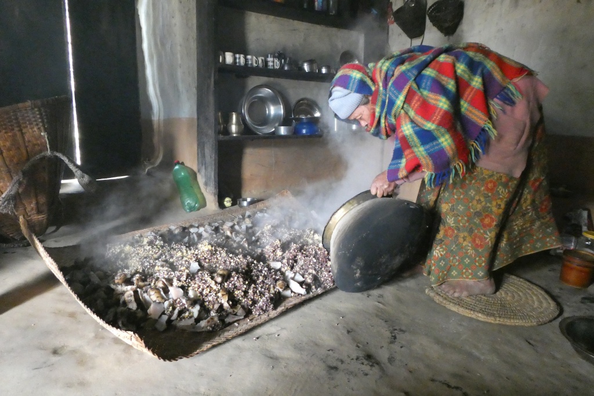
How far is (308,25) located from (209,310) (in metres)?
2.89

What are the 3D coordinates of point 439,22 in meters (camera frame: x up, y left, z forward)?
(1.41, -1.14, 2.86)

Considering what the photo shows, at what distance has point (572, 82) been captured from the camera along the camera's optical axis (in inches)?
88.9

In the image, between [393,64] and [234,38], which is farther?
[234,38]

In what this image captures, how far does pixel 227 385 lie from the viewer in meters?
1.15

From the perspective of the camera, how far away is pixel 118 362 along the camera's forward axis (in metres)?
1.23

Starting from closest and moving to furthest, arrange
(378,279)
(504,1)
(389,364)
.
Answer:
(389,364), (378,279), (504,1)

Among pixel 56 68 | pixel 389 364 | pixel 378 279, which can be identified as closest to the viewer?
pixel 389 364

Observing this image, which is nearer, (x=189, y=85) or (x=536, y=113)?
(x=536, y=113)

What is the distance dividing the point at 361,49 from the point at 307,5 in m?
0.83

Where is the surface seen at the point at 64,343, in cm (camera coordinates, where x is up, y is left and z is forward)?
(-54, 86, 132)

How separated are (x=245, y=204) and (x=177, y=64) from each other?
146 cm

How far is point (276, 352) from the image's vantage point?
4.31ft

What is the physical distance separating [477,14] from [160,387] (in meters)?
3.17

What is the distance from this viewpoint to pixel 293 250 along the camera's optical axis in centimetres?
194

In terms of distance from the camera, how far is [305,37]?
338 cm

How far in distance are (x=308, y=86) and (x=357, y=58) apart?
2.12 feet

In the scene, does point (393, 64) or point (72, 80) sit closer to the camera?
point (393, 64)

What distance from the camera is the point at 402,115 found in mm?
1410

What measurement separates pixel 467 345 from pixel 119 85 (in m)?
3.64

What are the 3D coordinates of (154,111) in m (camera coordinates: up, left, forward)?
(0.90, 1.48, 3.70)

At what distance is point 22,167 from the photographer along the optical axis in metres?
1.86

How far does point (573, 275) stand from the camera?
1831 mm
